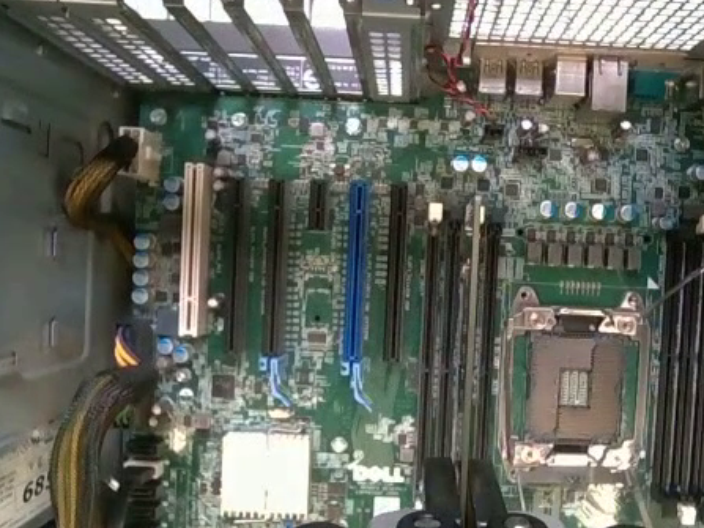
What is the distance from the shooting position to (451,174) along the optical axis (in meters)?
0.32

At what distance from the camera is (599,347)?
0.31m

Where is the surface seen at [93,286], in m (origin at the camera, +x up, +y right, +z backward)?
(-0.011, -0.122, -0.306)

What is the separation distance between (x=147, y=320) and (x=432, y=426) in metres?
0.16

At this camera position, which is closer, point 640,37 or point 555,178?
point 640,37

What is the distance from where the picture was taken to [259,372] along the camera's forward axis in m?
0.33

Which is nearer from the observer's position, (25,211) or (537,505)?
(25,211)

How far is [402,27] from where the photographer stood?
220mm

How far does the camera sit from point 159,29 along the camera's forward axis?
0.24 meters

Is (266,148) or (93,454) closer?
(93,454)

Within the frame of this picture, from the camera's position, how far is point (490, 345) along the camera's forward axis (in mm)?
311

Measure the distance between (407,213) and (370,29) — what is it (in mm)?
111

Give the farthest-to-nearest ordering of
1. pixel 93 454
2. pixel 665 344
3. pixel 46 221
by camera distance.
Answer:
1. pixel 665 344
2. pixel 46 221
3. pixel 93 454

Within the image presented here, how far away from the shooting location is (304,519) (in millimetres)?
322

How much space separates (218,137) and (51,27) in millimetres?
95

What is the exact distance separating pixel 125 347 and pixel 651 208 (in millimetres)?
268

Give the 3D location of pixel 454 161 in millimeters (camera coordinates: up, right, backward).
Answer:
(51, 52, -310)

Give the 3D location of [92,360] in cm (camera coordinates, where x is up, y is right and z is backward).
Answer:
(-4.6, -12.4, -30.7)

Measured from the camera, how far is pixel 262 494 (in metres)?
0.32

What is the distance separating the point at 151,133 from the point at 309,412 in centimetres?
16.5

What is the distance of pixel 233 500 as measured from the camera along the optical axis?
0.32 meters

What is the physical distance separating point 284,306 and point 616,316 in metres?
0.17

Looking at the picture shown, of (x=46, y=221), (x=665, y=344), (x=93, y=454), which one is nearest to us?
(x=93, y=454)
